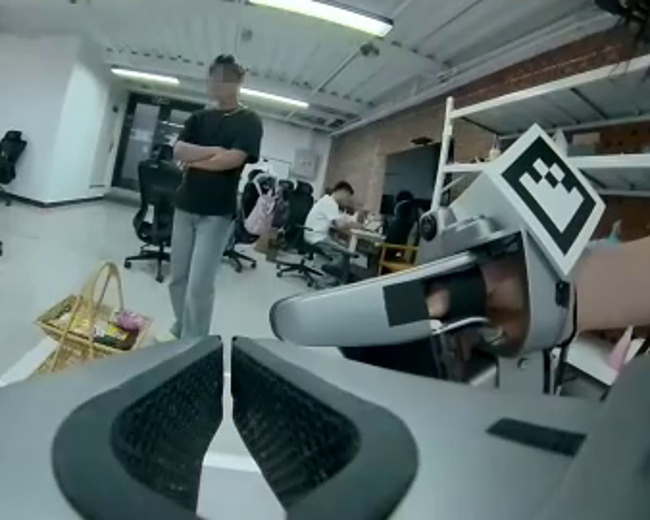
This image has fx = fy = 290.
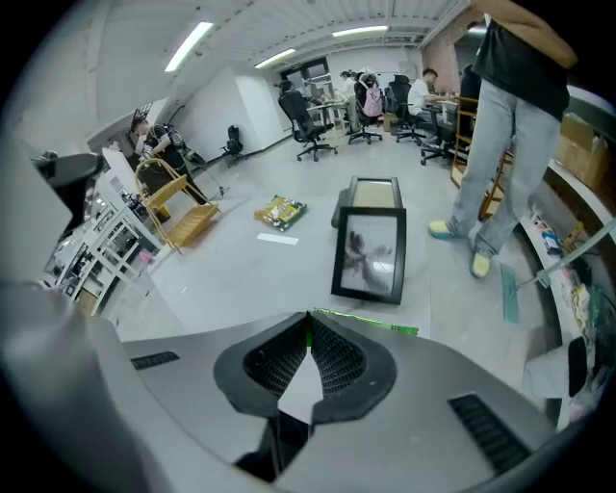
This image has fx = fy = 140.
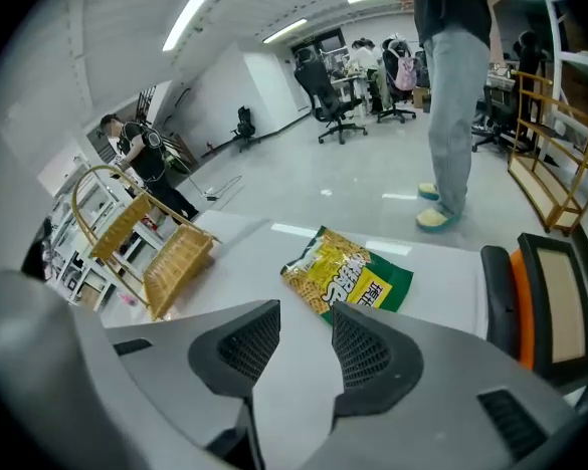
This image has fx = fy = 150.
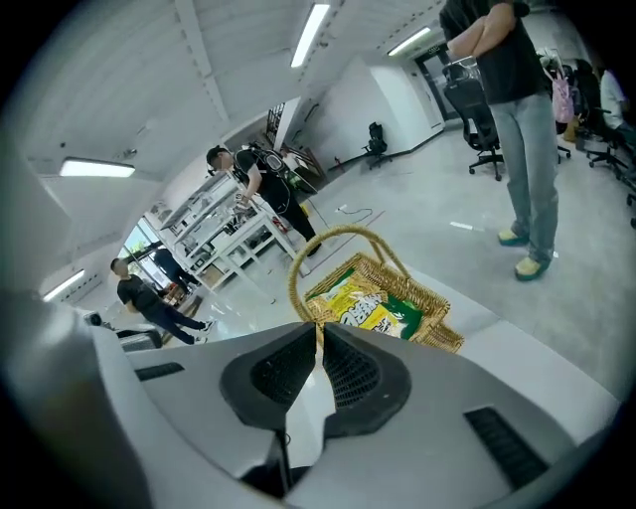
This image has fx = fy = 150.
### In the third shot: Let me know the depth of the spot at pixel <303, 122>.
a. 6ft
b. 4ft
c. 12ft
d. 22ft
c

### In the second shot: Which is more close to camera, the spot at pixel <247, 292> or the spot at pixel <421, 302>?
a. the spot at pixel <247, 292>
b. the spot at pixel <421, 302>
b

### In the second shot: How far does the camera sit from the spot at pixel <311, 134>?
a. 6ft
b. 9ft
a

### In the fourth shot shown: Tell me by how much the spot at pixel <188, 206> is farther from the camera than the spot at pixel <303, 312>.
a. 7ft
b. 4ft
a

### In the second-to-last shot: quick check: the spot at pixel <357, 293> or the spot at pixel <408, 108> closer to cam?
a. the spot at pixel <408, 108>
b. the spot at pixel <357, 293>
b

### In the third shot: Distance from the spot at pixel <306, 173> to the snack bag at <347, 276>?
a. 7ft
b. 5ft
b

